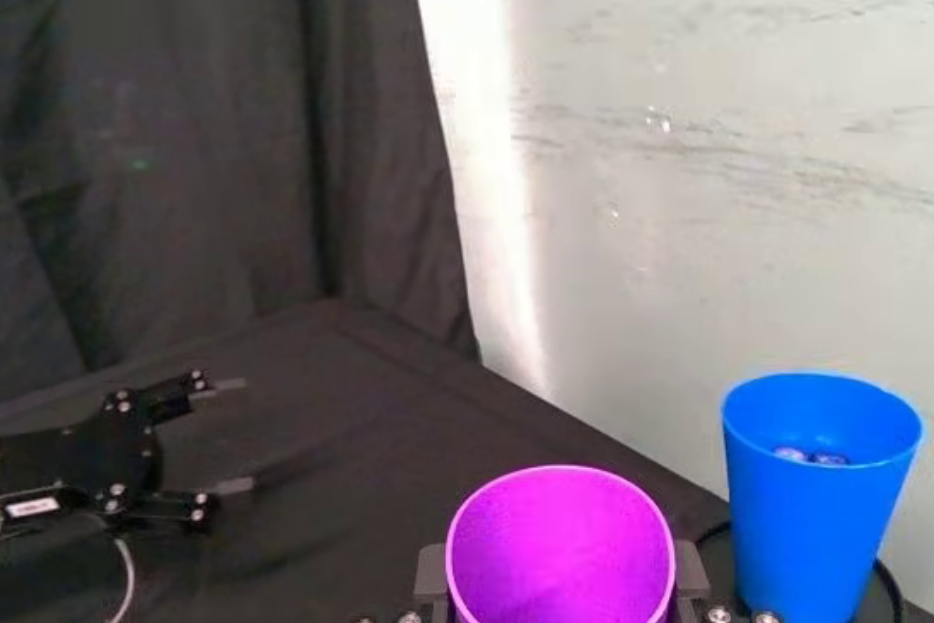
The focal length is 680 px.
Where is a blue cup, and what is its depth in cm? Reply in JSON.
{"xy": [808, 521], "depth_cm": 21.6}
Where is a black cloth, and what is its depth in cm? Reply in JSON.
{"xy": [367, 429], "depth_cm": 58.7}
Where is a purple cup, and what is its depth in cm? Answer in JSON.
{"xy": [557, 548], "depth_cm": 17.5}
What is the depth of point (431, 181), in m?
0.899
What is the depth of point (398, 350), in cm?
72.4
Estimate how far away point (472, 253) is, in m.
1.197
